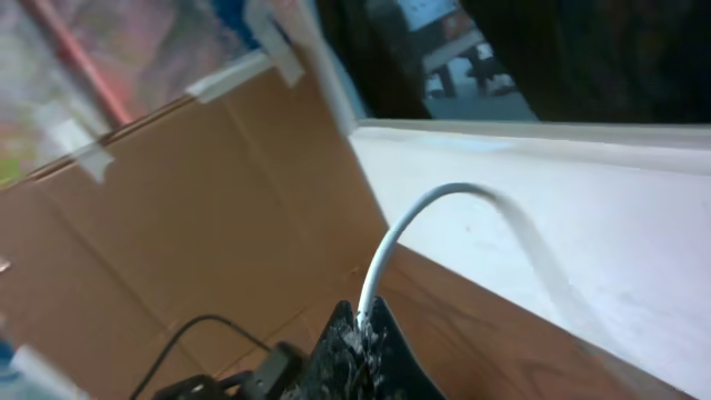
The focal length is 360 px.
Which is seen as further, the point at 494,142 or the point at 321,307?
the point at 321,307

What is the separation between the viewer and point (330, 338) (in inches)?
3.02

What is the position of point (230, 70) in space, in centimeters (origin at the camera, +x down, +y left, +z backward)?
(-26.6, 25.3, -74.6)

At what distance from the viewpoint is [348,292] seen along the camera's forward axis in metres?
0.947

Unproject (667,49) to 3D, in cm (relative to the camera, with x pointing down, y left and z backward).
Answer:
(-14.3, -30.1, -34.2)

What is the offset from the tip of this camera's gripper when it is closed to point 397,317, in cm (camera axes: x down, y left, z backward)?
(23.4, -10.2, -71.9)

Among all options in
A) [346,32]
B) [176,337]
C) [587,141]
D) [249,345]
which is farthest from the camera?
[249,345]

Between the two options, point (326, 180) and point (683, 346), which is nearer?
point (683, 346)

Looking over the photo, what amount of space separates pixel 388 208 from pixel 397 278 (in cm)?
18.4

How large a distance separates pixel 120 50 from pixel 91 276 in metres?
0.447

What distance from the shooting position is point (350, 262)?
3.303ft

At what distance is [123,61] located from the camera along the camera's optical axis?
2.181 ft

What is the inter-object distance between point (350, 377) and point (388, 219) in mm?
955

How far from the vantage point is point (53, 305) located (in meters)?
0.709

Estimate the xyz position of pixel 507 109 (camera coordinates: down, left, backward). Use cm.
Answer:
(-13.0, -22.7, -52.6)

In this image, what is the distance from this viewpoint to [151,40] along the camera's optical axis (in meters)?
0.674

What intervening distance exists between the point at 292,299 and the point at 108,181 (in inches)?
19.77

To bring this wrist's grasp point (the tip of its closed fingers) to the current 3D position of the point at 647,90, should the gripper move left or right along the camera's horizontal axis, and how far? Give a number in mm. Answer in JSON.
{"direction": "right", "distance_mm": 307}

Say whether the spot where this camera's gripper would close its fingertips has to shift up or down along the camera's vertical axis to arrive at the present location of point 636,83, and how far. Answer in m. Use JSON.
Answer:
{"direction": "up", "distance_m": 0.156}

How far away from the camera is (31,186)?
0.650 meters

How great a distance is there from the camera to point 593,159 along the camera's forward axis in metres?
0.407

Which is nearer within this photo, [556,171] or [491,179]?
[556,171]

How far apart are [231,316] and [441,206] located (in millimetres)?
566

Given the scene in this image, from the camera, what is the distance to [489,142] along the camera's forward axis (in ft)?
1.732

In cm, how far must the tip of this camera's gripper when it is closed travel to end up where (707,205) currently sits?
41.6

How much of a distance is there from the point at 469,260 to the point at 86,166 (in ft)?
2.584

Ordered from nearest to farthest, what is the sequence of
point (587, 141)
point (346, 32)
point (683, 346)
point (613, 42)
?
point (613, 42) < point (587, 141) < point (683, 346) < point (346, 32)
